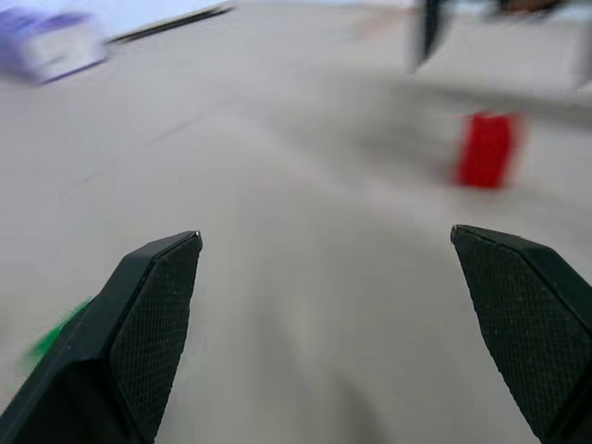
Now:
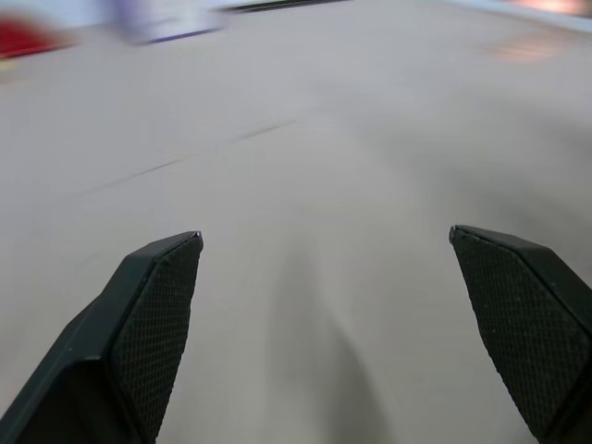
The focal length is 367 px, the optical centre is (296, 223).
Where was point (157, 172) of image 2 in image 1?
[84, 181]
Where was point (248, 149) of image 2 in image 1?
[156, 149]
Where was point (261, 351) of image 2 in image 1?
hidden
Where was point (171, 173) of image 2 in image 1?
[96, 179]
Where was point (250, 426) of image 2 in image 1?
hidden
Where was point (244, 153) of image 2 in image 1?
[153, 152]
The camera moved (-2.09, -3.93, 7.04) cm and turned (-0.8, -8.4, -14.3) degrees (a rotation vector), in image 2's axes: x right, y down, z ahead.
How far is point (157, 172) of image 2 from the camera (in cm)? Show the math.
Same point in image 1: (84, 181)
Lens distortion: small
Without the rotation = (84, 181) rotated by (0.8, 8.4, 14.3) degrees = (166, 137)
Parallax in y = 137 − 172 = -35 px
Pixels from centre = 137 − 223 = -86 px
Depth = (focal length × move down − pixels from centre × move ahead) ÷ parallax = (367 × (-3.93) − (-86) × 7.04) ÷ (-35) = (-1442.31 − (-605.44)) ÷ (-35) = -836.87 ÷ (-35) = 23.9 cm
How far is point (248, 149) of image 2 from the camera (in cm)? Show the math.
Same point in image 1: (156, 149)
Lens distortion: small
Without the rotation = (156, 149) rotated by (0.8, 8.4, 14.3) degrees = (236, 122)
Parallax in y = 122 − 149 = -27 px
Pixels from centre = 122 − 223 = -101 px
Depth = (focal length × move down − pixels from centre × move ahead) ÷ parallax = (367 × (-3.93) − (-101) × 7.04) ÷ (-27) = (-1442.31 − (-711.04)) ÷ (-27) = -731.27 ÷ (-27) = 27.1 cm
